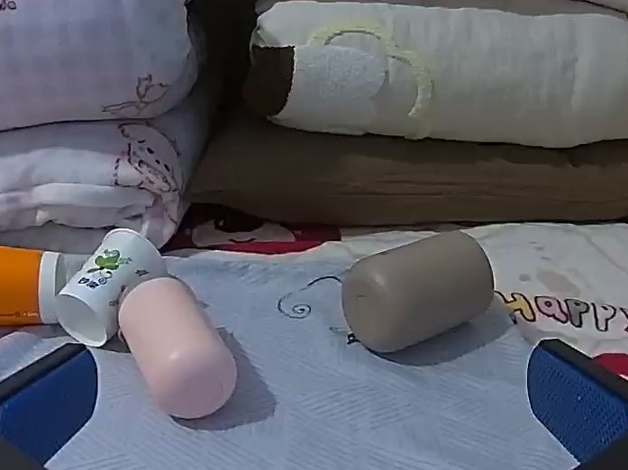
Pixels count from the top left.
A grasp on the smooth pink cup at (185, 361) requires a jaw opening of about 2.4 in.
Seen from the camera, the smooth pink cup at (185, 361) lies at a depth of 16.7 in.
